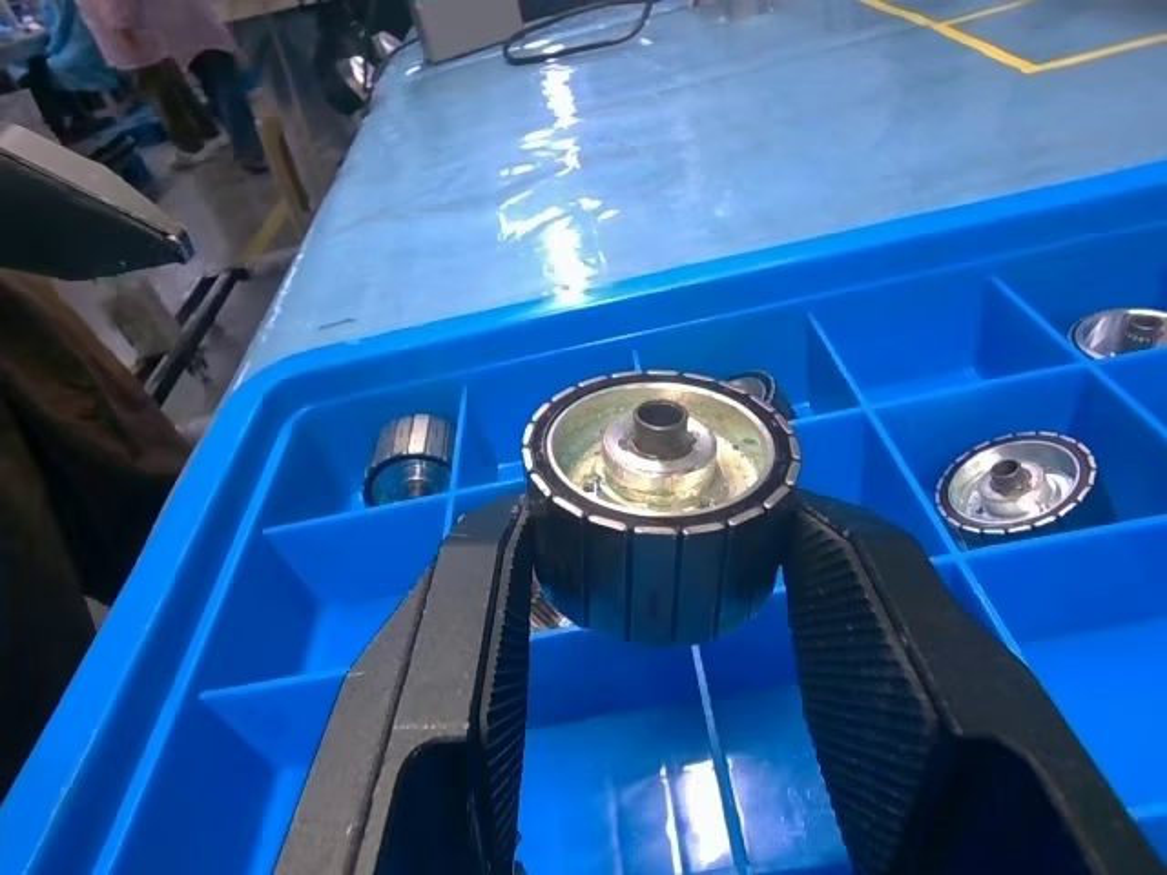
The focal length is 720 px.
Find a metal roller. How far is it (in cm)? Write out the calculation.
Position in the image: (662, 473)
Edge pixels: (531, 507), (790, 507)
Apparent size = 790 - 531 = 259 px
True size ~ 3.3 cm
Distance from the camera = focal length * true size / apparent size = 720 * 3.3 / 259 = 9.2 cm
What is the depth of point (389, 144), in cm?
64.7
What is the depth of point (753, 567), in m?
0.090
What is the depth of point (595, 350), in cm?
21.5
